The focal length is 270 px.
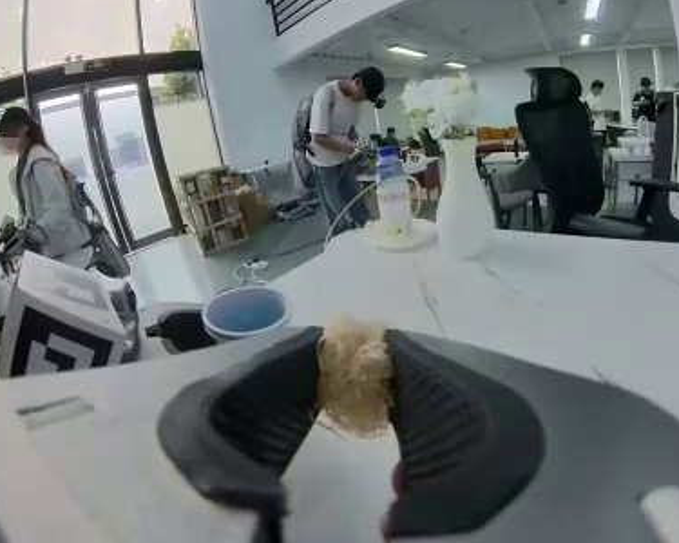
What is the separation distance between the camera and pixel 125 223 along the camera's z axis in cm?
330.7

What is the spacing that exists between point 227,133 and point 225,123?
0.136 meters

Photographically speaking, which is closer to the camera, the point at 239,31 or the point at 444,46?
the point at 239,31

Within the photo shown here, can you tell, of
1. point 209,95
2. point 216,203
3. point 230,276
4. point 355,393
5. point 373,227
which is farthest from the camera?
point 209,95

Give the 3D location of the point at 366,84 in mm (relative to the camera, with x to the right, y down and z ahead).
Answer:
(157, -1120, 1379)

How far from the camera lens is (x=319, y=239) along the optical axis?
2838 mm

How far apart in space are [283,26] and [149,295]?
4207 mm

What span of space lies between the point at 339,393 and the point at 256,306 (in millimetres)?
164

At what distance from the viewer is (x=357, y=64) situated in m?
4.277

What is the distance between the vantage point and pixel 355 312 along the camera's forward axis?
1.285ft

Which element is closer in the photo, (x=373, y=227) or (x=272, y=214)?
(x=373, y=227)

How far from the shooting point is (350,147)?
164.0cm

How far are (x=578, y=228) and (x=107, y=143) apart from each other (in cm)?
472.8

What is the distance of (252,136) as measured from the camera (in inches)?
145.96

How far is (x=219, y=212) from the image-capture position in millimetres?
2812

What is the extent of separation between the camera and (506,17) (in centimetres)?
237.5

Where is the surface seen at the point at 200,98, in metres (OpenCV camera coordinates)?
(-2.184, -2.467, 3.324)

